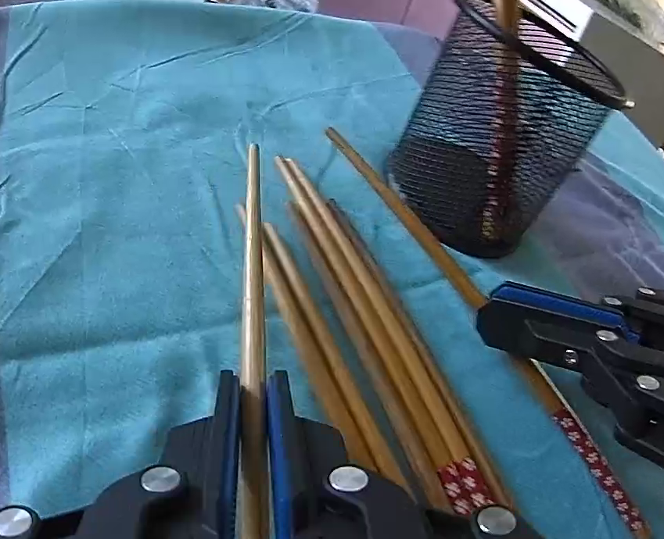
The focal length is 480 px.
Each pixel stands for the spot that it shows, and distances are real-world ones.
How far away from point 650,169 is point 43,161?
51.0cm

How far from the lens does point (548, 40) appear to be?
0.682 ft

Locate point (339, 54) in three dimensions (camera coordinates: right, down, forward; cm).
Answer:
(0.8, -14.1, 29.6)

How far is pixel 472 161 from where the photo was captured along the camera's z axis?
0.19 m

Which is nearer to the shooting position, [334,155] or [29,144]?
[29,144]

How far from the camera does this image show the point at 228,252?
0.17 metres

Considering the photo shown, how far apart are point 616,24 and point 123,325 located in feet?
2.73

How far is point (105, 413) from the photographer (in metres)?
0.12

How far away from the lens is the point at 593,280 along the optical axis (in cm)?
24.4

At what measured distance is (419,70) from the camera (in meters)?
0.32

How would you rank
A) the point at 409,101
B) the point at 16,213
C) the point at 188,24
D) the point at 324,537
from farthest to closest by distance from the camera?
the point at 409,101 > the point at 188,24 > the point at 16,213 > the point at 324,537

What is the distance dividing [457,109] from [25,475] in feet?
0.65

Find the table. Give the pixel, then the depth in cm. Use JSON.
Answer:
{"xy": [104, 165], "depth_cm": 17.4}

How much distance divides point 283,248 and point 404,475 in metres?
0.09

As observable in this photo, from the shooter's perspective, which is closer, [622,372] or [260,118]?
[622,372]

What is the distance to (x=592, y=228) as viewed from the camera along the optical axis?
0.916 ft

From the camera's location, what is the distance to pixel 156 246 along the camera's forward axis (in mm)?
160

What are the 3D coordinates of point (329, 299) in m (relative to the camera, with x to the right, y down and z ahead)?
(-0.001, 0.011, 0.174)
